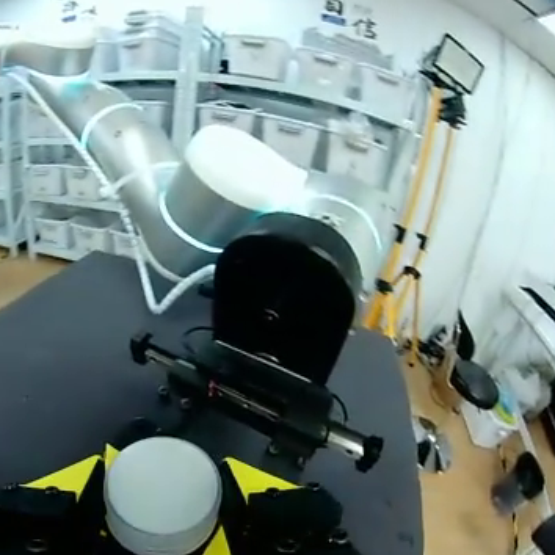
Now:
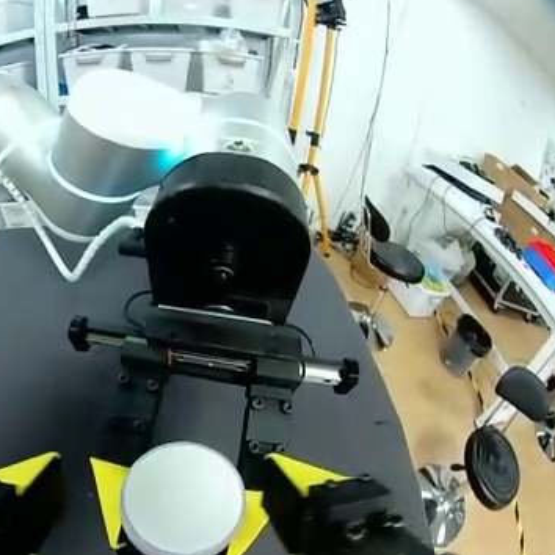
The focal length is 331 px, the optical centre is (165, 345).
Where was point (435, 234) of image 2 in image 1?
[518, 362]
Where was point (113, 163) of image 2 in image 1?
[217, 215]
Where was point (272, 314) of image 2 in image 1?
[313, 374]
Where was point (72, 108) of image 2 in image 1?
[189, 154]
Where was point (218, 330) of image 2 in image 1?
[261, 374]
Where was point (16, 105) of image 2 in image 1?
[142, 140]
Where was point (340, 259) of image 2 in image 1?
[423, 372]
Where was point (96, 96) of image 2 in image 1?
[213, 147]
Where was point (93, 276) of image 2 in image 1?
[176, 315]
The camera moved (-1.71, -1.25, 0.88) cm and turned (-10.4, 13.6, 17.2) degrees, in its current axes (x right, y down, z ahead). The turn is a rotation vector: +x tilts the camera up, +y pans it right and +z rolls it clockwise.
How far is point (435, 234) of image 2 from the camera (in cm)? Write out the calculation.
Match in image 1: (518, 362)
Lens distortion: too large to triangulate
Depth ~ 185.2 cm
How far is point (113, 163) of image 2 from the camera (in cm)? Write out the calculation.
Match in image 1: (217, 215)
Lens distortion: too large to triangulate
Depth ~ 23.9 cm
